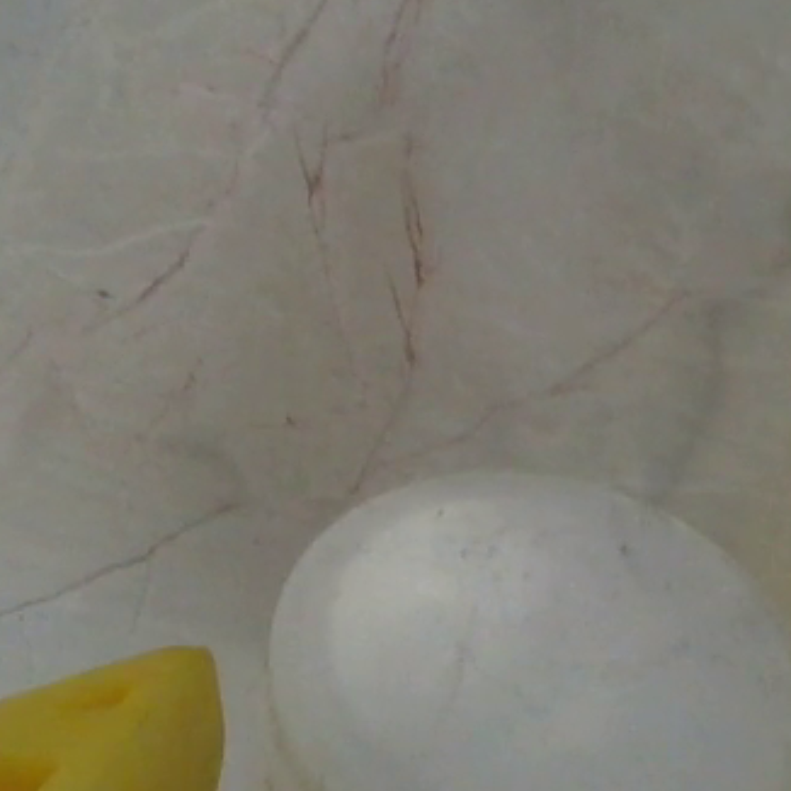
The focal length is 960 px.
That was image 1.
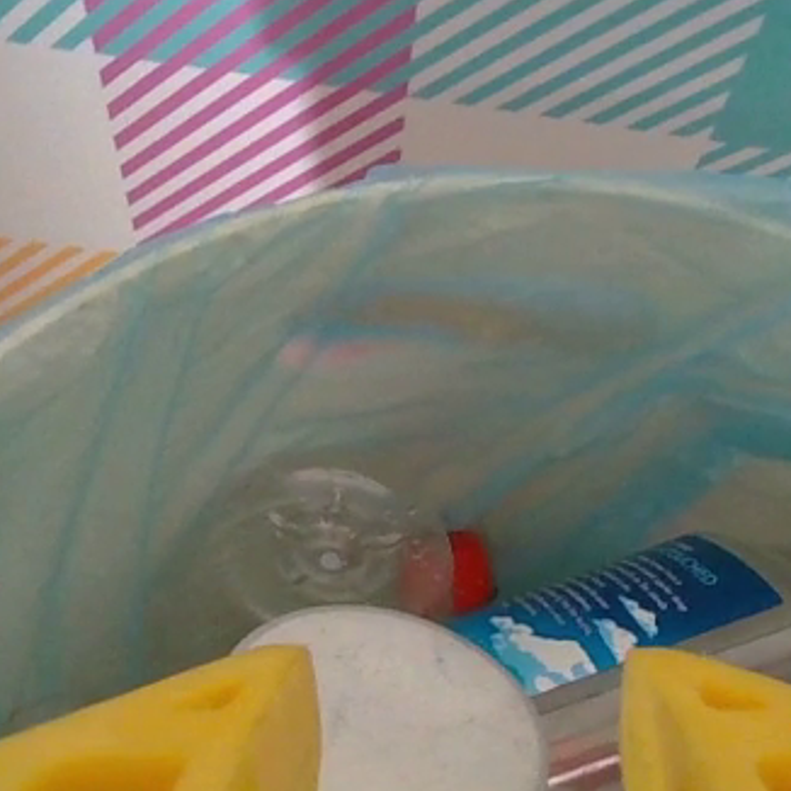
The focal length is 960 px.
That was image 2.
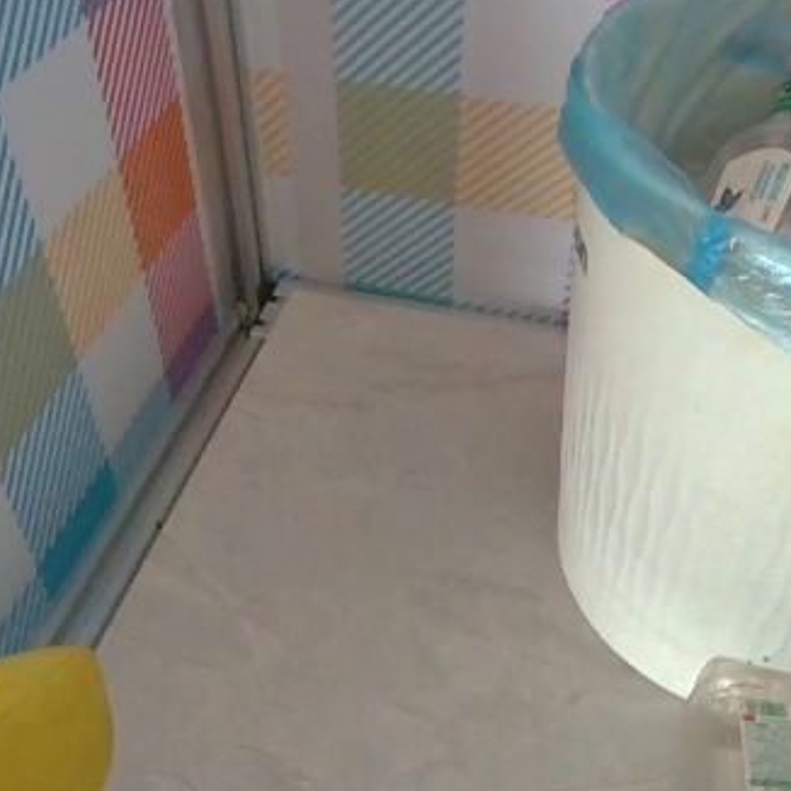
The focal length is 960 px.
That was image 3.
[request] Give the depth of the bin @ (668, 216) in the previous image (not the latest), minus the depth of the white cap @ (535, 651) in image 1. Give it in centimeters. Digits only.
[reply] 11.6
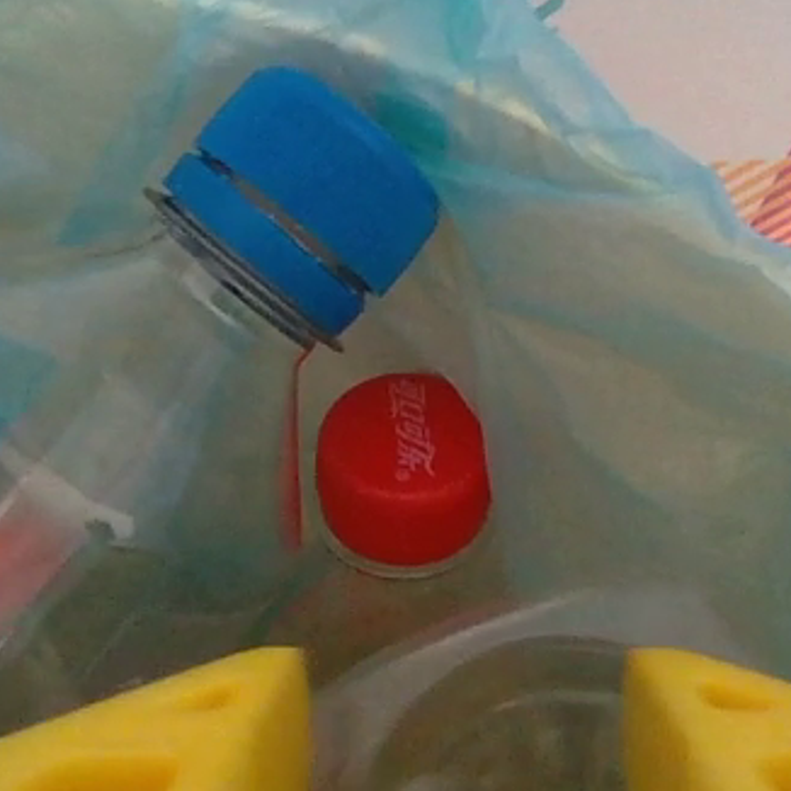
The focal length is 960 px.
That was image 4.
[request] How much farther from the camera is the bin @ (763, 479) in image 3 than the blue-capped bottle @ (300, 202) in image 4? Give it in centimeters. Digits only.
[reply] 25.3
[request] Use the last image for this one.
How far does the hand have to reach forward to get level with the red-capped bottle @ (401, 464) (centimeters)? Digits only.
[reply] 5.8
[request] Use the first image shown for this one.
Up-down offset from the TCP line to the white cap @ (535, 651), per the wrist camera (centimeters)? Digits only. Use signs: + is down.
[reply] -1.8
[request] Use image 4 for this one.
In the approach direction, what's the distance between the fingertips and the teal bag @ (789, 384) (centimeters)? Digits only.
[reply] 2.4
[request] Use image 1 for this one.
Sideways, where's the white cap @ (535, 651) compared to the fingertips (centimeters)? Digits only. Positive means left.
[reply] -0.5
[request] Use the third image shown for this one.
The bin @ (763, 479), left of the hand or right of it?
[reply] right
